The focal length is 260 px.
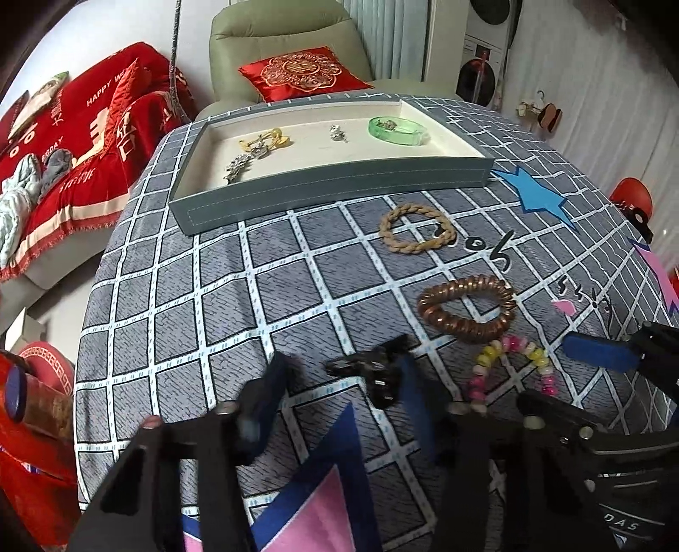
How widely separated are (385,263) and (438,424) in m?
0.11

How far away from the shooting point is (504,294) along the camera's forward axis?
12.8 centimetres

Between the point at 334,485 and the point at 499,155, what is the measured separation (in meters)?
0.41

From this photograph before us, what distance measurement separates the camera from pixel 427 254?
0.555ft

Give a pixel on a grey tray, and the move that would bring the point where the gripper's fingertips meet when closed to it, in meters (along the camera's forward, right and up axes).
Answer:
[335,187], offset (0.058, -0.006, 0.113)

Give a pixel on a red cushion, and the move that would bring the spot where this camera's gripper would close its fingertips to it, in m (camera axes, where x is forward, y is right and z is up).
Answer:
[304, 71], offset (0.580, -0.142, 0.841)

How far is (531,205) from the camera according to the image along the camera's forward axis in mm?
219

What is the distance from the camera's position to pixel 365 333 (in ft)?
0.45

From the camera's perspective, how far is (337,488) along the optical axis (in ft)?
0.30

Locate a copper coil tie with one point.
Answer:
(467, 306)

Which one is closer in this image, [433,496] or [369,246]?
[433,496]

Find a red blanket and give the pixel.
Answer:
(76,140)

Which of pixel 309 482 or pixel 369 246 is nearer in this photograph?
pixel 309 482

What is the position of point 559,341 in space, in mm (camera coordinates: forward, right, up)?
(130, 146, -34)

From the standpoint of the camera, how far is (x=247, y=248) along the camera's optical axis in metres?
0.17

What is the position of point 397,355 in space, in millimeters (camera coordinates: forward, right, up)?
(123, 26, -32)

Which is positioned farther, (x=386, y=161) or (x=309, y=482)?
(x=386, y=161)

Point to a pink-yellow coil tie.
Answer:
(512, 369)

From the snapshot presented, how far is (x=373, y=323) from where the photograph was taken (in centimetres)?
13.9

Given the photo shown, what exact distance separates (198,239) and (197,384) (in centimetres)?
11.4

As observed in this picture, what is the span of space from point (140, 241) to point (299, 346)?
18.2 cm

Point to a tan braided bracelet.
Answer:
(418, 228)

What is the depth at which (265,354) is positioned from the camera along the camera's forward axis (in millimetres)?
129
